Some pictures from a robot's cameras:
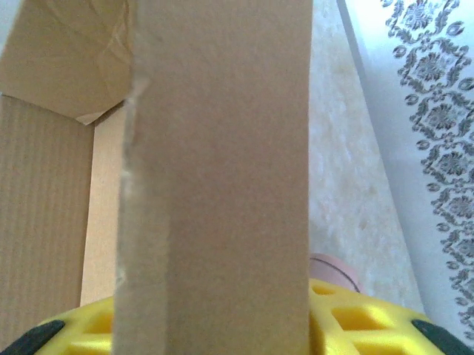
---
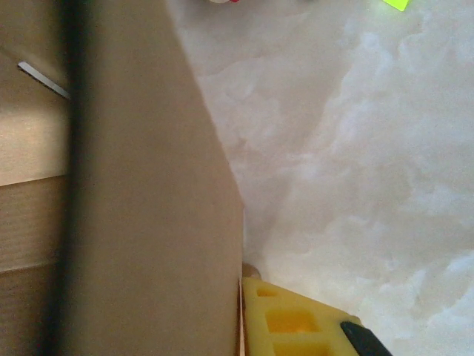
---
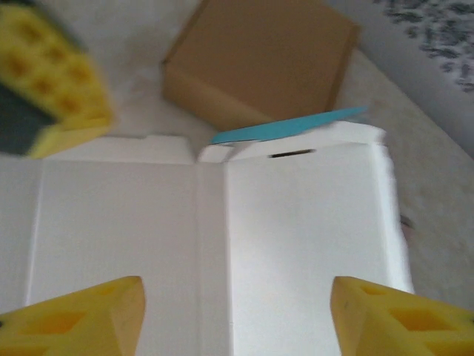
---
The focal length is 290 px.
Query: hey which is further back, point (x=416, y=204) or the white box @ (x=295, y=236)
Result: point (x=416, y=204)
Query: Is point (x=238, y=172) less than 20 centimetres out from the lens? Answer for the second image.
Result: Yes.
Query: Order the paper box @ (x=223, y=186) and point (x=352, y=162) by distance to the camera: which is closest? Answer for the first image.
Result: paper box @ (x=223, y=186)
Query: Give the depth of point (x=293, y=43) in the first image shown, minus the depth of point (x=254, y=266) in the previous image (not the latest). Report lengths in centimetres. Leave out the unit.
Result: -8.6
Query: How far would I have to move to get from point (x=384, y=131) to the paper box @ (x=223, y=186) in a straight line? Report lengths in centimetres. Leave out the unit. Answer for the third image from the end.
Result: 39.5
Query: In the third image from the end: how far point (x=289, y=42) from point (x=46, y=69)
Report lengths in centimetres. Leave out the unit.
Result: 12.8
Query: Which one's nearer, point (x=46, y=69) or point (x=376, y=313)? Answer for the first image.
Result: point (x=376, y=313)
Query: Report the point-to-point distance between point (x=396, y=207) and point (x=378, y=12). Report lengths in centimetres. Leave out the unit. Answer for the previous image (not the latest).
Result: 10.0
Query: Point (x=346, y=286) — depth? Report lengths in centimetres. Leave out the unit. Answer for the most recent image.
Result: 8.3
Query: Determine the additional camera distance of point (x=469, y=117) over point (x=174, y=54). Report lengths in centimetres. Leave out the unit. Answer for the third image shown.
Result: 12.6
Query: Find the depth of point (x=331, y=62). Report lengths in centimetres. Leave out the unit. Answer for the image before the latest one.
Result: 15.1
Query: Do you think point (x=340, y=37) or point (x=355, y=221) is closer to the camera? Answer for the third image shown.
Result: point (x=355, y=221)
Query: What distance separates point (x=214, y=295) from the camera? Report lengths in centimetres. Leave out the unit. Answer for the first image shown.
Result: 5.2
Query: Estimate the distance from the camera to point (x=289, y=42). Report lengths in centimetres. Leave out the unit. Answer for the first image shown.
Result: 6.2
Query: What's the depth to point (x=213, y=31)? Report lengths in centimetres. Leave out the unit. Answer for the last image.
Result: 25.5
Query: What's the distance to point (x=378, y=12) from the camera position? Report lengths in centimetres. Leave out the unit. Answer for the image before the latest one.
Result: 14.8
